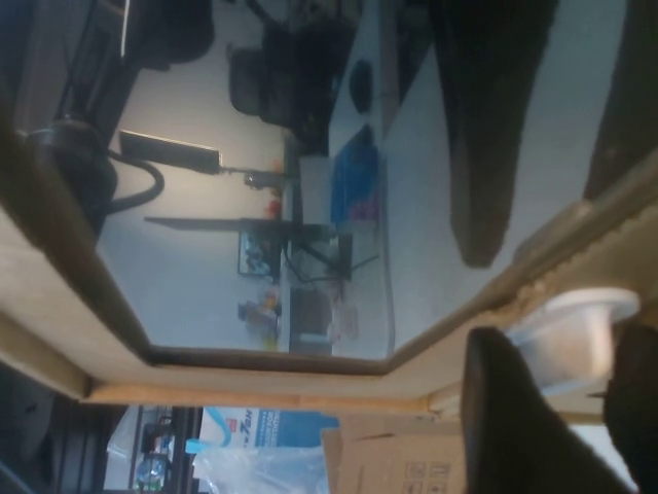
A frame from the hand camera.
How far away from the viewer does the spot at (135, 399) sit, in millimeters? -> Roughly 240mm
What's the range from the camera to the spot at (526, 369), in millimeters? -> Roughly 96mm
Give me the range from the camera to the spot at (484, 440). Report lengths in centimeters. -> Roughly 7.9cm
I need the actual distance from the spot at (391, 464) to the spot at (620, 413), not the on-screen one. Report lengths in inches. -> Roughly 16.9in
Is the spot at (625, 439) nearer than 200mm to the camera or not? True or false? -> True
